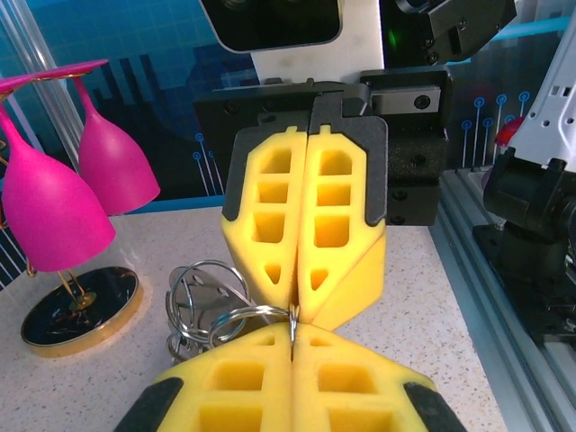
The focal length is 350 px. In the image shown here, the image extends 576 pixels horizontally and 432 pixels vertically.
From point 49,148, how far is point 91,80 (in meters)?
0.16

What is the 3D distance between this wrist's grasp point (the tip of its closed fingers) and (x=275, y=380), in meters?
0.03

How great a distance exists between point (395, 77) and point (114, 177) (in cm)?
37.4

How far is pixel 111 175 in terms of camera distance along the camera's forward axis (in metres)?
0.41

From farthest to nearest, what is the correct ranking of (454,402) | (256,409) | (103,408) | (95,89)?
1. (95,89)
2. (103,408)
3. (454,402)
4. (256,409)

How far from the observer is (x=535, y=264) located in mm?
382

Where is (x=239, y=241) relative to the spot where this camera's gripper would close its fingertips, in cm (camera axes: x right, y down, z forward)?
(-1.6, -2.6, 1.1)

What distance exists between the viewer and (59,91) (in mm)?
689

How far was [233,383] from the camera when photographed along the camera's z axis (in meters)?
0.07

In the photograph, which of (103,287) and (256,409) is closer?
(256,409)

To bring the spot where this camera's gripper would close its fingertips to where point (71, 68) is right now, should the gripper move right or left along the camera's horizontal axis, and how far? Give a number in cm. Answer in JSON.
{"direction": "left", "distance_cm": 22.3}

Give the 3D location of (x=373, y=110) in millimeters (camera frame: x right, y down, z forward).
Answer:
(34, -42, 140)

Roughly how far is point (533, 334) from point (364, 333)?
0.17 metres

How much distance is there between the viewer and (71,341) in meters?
0.42

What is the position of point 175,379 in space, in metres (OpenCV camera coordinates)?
(-0.021, 0.030, 0.064)

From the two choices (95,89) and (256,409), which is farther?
(95,89)

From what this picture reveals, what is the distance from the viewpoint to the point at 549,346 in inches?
13.21

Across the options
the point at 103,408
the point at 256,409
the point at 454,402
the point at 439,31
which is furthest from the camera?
the point at 103,408

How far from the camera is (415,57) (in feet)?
0.65

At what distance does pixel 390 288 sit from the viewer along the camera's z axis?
0.44 m

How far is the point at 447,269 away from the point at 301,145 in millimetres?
403

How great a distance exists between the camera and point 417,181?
0.15m

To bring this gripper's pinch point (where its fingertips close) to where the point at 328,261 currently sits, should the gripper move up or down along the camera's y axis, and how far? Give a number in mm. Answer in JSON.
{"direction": "up", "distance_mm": 22}

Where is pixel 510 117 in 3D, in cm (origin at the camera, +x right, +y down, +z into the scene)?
(40.2, -17.7, 62.5)

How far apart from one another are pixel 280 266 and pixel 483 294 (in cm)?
39.2

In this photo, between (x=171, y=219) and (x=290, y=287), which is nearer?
(x=290, y=287)

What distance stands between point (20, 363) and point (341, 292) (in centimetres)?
51.1
